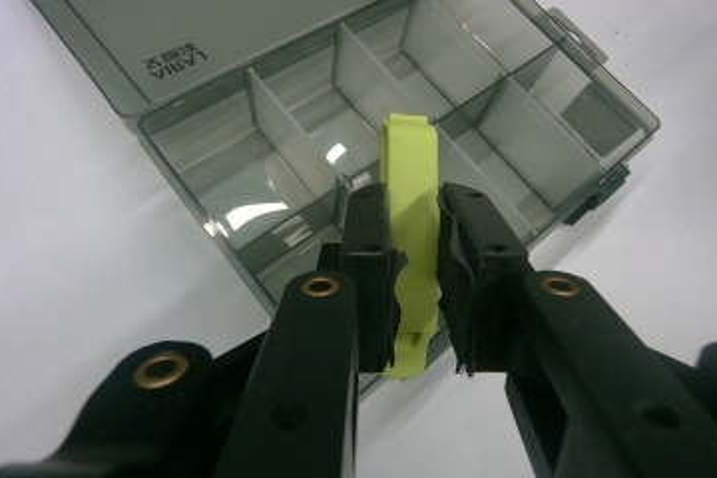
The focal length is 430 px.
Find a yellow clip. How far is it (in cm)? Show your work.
Pixel: (409, 134)
Endpoints: (408, 116), (413, 375)
Span in the image = √((413 − 408)² + (375 − 116)²) = 259 px
True span ≈ 6.1 cm
Distance from the camera = focal length × true span ÷ span in the image = 430 × 6.1 ÷ 259 = 10.1 cm
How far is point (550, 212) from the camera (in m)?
0.229
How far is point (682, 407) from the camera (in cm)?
5.1
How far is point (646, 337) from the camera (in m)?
0.214
